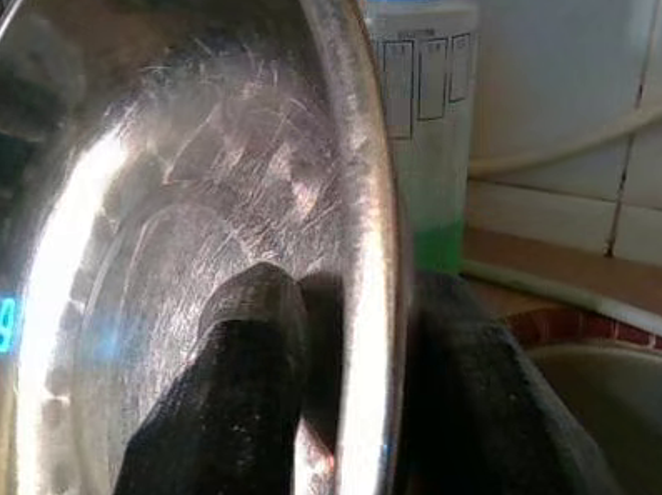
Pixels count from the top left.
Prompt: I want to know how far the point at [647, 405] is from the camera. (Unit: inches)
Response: 14.3in.

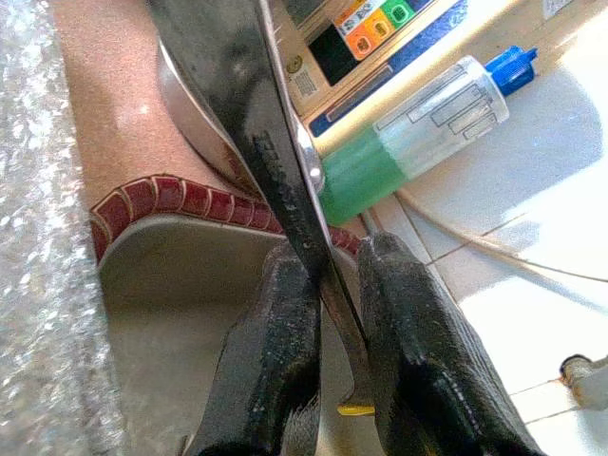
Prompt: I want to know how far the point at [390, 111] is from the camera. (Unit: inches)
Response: 12.5in.

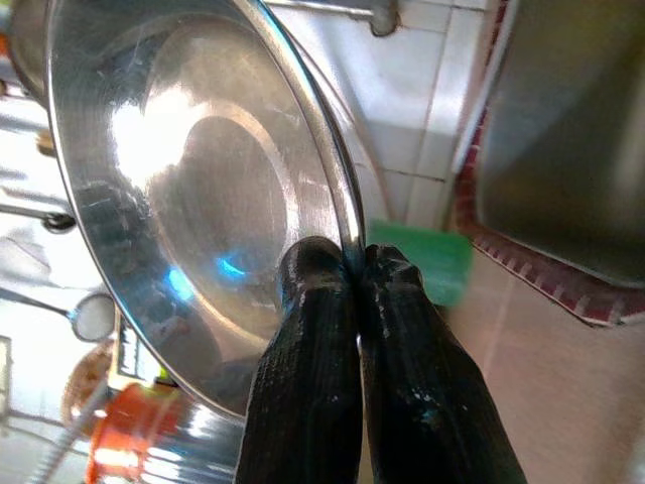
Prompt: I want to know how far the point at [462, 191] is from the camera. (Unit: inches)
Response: 15.9in.

